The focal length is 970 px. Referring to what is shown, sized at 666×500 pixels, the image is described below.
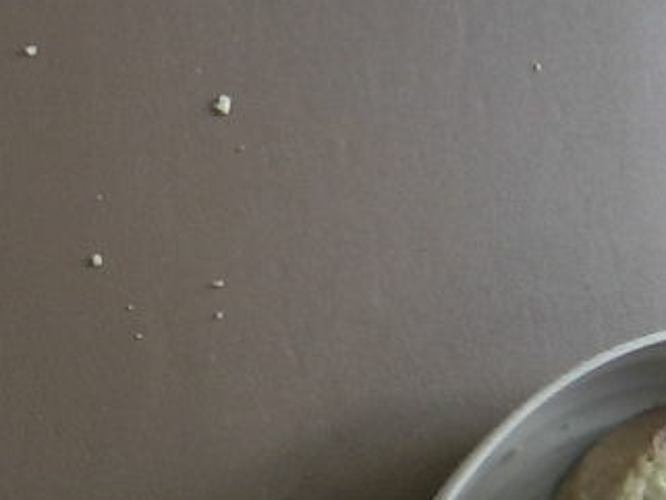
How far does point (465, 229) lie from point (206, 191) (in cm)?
5.9

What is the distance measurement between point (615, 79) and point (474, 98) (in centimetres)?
4.1

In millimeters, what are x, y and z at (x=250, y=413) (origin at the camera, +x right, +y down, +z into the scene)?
(-16, 32, 185)

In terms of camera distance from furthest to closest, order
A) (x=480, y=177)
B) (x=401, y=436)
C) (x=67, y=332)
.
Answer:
(x=480, y=177)
(x=401, y=436)
(x=67, y=332)

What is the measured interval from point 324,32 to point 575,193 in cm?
6.9

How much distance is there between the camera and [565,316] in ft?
0.714

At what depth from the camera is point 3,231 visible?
174 millimetres

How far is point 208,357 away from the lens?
184mm

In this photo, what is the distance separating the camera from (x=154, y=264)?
7.23 inches

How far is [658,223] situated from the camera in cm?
23.3

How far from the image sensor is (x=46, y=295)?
0.573ft

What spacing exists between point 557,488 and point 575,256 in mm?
57

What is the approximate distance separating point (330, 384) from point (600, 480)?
54 mm

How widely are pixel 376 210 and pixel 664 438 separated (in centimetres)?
7.2

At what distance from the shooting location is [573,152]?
0.748 feet

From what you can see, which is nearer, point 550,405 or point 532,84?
point 550,405

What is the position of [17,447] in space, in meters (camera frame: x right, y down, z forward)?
(-0.056, 0.035, 0.167)

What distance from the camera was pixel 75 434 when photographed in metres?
0.171

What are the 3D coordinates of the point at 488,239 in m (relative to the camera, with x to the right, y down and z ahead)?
(0.034, -0.002, 0.214)

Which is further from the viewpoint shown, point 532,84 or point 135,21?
point 532,84

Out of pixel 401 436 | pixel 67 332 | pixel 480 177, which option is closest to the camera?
pixel 67 332

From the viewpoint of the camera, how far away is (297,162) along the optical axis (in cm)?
20.0
